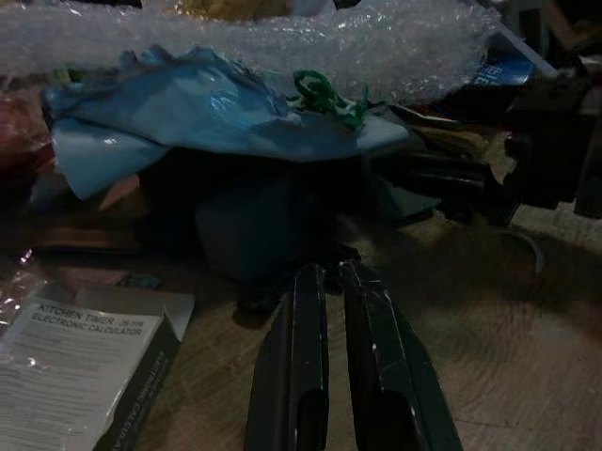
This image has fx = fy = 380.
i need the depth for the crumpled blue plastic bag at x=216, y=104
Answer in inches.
7.3 inches
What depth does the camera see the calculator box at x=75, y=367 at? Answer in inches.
7.0 inches
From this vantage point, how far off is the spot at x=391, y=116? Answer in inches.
9.4 inches
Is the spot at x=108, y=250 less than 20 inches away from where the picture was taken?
yes
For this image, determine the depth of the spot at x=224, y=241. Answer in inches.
8.9 inches
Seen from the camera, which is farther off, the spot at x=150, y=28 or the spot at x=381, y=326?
the spot at x=150, y=28
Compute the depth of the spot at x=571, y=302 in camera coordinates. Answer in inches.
8.4 inches
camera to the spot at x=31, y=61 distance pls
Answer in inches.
7.4 inches
